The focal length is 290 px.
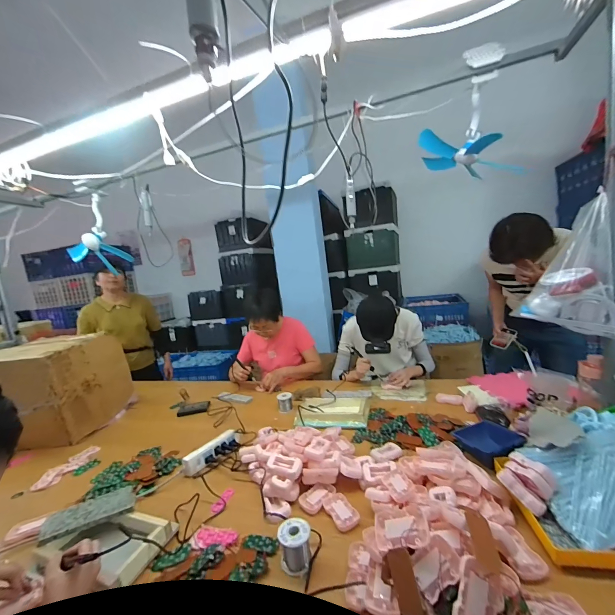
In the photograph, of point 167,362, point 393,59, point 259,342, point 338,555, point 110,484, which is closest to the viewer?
point 338,555

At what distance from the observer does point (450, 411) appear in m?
1.048

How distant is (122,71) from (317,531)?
1741 millimetres

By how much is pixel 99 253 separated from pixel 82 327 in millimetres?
527

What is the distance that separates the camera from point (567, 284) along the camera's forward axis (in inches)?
28.33

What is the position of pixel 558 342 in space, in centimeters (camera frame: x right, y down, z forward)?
(124.1, 17.2, 144.7)

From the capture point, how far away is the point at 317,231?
282.1 cm

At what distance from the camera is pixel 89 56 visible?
3.647 feet

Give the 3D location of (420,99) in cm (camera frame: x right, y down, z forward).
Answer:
(39.0, -71.8, 101.0)

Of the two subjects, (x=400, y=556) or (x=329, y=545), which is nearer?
(x=400, y=556)

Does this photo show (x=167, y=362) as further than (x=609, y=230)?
Yes

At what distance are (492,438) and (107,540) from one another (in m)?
0.916

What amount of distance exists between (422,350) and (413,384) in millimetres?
282

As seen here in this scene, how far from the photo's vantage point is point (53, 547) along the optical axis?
61.5 centimetres

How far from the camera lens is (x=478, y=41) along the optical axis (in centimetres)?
89.8

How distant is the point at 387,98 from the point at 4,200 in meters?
1.800

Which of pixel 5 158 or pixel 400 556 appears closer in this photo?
pixel 400 556

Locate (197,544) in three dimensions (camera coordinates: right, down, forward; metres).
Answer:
(-0.233, 0.500, 0.618)

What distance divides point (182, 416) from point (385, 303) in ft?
3.225

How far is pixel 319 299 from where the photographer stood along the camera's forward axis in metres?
2.818

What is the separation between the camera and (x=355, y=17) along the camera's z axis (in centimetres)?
67.1

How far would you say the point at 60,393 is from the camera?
1.077 meters

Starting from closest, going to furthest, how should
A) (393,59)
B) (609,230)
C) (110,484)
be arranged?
(609,230) < (110,484) < (393,59)
